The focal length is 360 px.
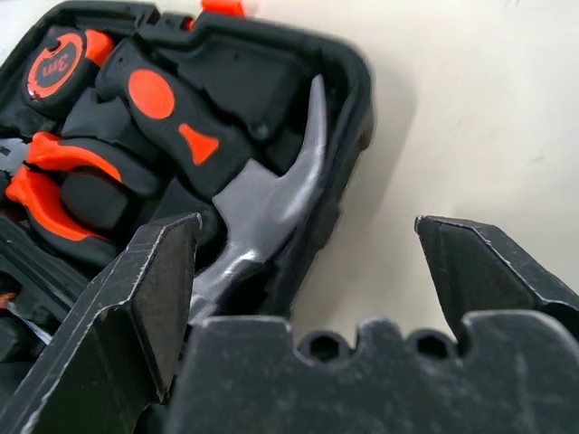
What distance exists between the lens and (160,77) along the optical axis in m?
0.165

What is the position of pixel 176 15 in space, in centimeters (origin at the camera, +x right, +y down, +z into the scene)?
(-5.6, -9.9, 17.9)

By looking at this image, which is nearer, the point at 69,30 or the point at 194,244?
the point at 194,244

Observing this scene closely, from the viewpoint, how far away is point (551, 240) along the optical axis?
0.117 m

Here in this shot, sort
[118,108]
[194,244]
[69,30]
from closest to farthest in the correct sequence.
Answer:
[194,244]
[118,108]
[69,30]

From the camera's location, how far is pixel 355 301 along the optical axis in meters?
0.127

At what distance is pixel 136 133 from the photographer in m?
0.167

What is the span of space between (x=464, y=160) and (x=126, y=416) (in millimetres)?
132

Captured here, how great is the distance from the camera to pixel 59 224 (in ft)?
0.524

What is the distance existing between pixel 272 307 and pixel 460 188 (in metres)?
0.081

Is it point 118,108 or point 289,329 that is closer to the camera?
point 289,329

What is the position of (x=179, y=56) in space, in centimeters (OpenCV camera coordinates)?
(-5.2, -7.5, 17.1)

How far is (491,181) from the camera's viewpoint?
130mm

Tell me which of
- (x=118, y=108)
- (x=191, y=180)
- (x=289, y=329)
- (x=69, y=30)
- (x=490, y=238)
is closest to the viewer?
(x=289, y=329)

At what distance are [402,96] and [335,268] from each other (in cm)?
7.8

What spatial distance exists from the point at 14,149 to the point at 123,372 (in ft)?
0.618

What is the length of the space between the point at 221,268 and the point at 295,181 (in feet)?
0.131

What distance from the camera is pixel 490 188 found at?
0.423 feet

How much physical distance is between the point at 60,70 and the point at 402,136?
0.624ft

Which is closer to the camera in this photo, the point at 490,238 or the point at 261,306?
the point at 490,238

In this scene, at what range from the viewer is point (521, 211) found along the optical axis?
12.3cm

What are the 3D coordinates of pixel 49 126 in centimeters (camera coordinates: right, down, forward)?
(-13.6, -5.0, 20.2)

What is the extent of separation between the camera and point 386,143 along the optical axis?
0.146 metres
